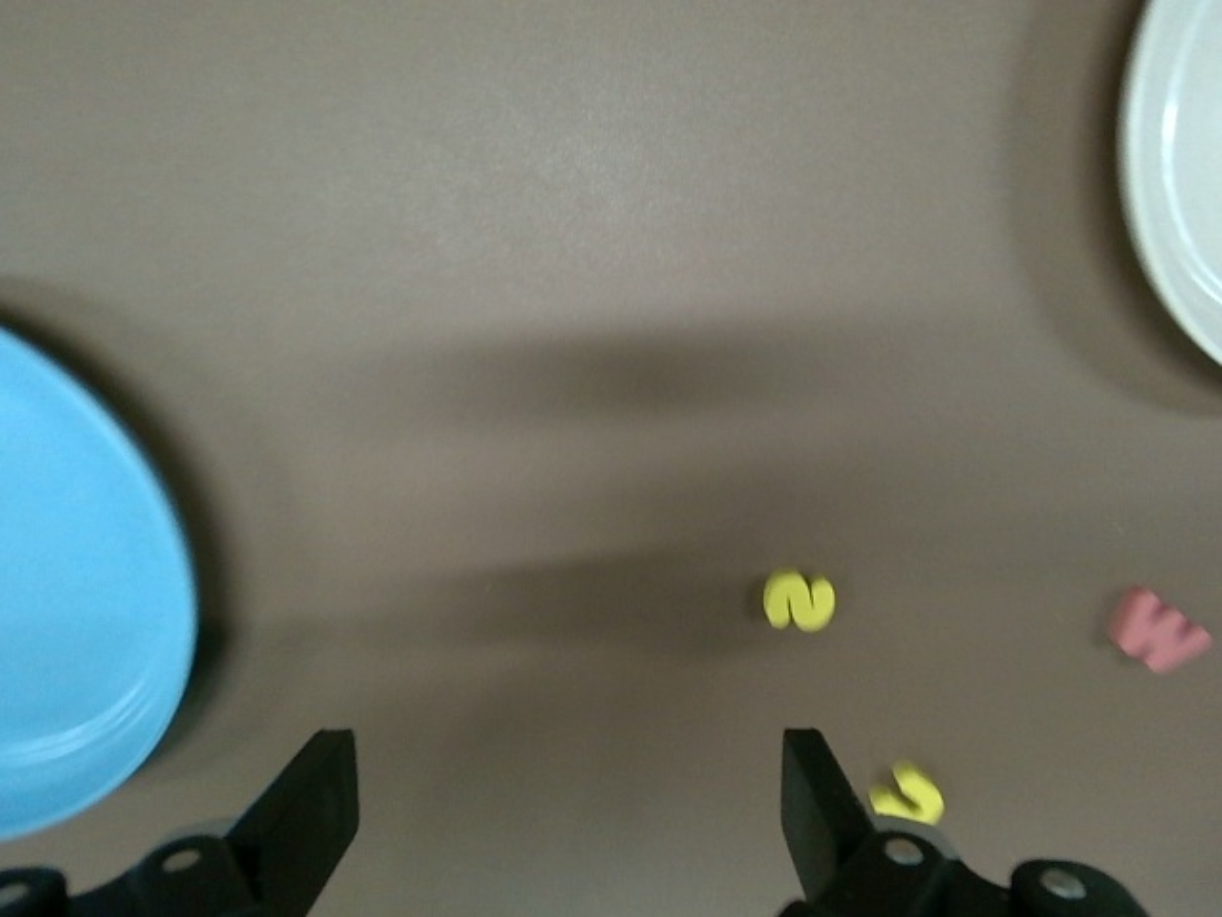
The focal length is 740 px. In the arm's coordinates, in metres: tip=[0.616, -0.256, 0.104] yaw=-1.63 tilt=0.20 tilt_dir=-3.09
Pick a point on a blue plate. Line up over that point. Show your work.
Blue plate: at (96, 558)
Spot straight below the gripper: (581, 552)
Offset right in the picture ~ -0.169 m
Offset up in the picture ~ 0.007 m
Picture right, in the arm's axes = (cos(yaw), sin(yaw)) = (cos(-1.63), sin(-1.63)) = (-0.059, -0.998)
Picture up, in the arm's axes = (-sin(yaw), cos(yaw)) = (0.998, -0.059)
Move = offset right * picture right + offset up * picture up = -0.169 * (-0.059, -0.998) + 0.007 * (0.998, -0.059) = (0.017, 0.168) m
New position = tip + move = (0.616, -0.256) + (0.017, 0.168) = (0.633, -0.088) m
Length of the move = sqrt(0.017**2 + 0.168**2) = 0.169 m
Already lined up (within 0.02 m)? 0.169 >= 0.02, so no
